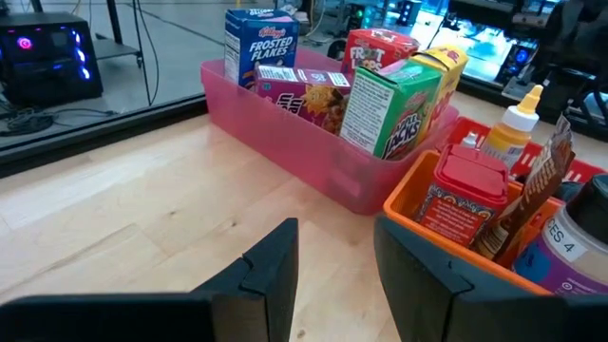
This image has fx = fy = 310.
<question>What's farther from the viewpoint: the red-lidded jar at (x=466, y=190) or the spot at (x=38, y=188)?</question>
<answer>the spot at (x=38, y=188)</answer>
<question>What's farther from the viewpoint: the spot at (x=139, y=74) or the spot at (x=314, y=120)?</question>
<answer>the spot at (x=139, y=74)</answer>
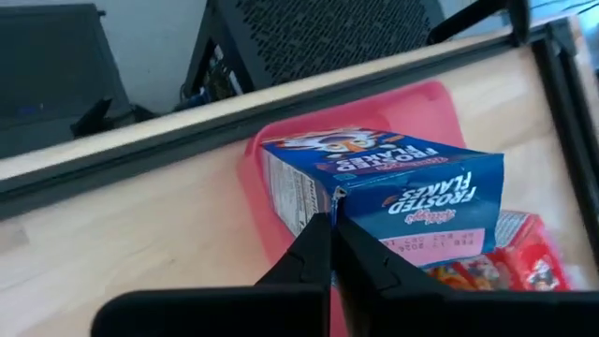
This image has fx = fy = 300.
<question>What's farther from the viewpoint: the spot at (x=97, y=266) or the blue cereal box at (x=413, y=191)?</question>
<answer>the spot at (x=97, y=266)</answer>
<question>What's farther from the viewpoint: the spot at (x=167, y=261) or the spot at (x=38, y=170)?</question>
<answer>the spot at (x=167, y=261)</answer>
